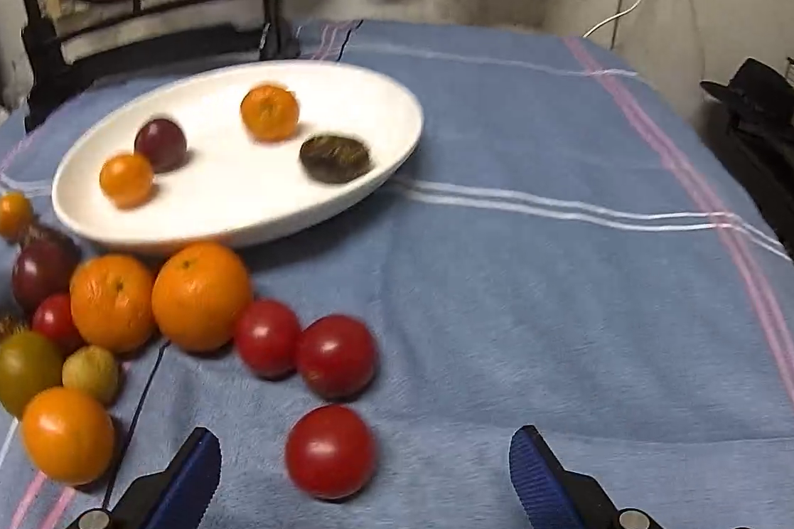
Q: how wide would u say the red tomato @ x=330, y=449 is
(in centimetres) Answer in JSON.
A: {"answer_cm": 2.9}
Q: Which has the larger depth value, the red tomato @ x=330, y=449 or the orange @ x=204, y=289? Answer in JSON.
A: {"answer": "orange"}
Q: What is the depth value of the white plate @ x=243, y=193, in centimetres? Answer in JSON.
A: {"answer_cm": 25.2}
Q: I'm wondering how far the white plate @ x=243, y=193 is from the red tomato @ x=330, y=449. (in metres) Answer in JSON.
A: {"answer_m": 0.181}
